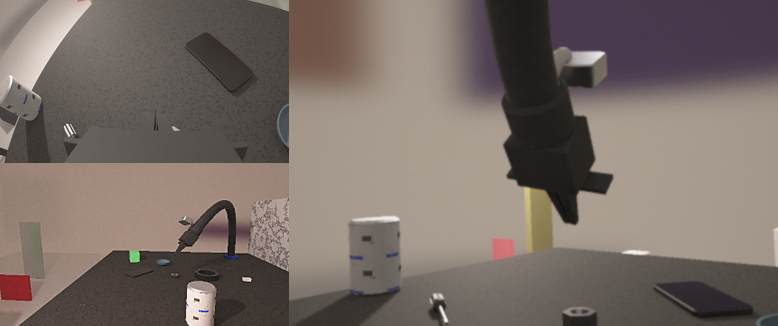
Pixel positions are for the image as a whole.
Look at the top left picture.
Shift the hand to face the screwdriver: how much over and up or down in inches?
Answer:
Left: 6.5 inches, down: 3.3 inches
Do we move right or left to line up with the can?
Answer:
Left
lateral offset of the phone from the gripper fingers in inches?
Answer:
Right: 4.8 inches
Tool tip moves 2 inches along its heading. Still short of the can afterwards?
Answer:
Yes
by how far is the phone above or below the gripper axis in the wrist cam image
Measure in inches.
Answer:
Up: 1.5 inches
